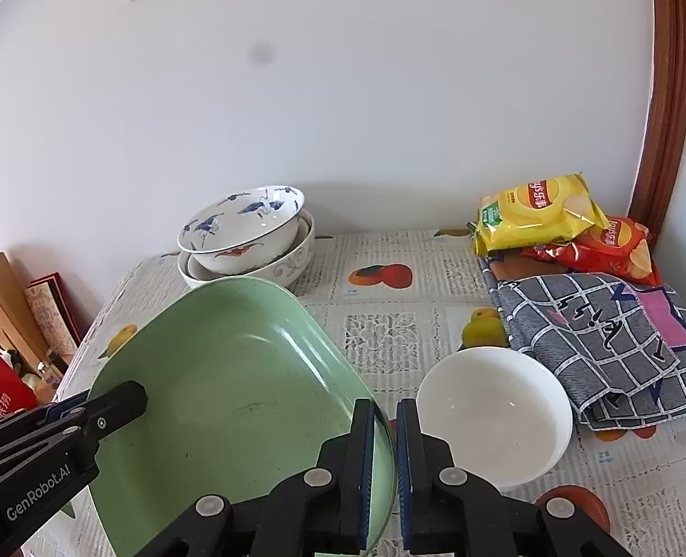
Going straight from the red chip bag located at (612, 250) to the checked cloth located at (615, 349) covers 15.4 cm.
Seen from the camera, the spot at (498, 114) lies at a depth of 44.2 cm.
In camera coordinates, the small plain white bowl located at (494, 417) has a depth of 26.4 cm.
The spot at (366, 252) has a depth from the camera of 51.1 cm.
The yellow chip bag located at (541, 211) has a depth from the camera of 38.8 cm.
